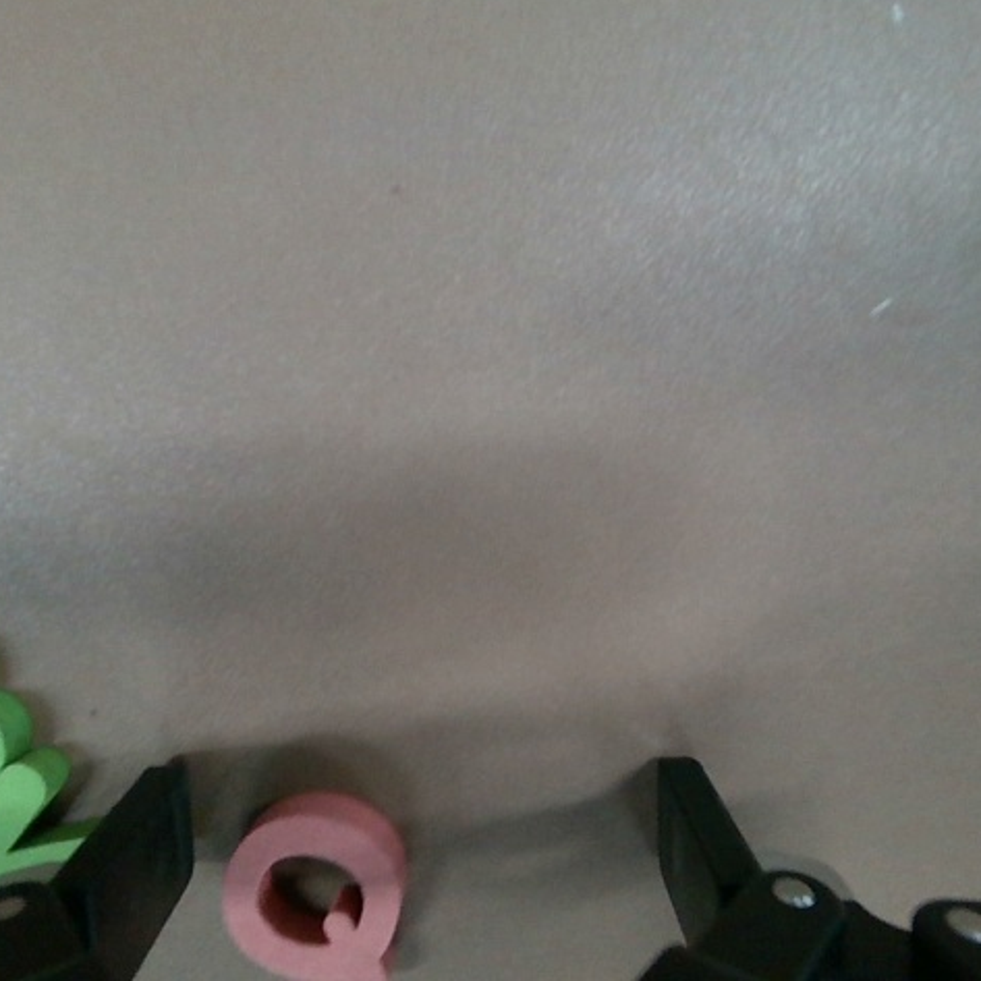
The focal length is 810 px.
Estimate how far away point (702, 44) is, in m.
0.127
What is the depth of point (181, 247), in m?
0.135
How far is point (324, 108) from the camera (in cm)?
13.1
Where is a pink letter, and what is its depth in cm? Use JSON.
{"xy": [343, 944], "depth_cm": 14.4}
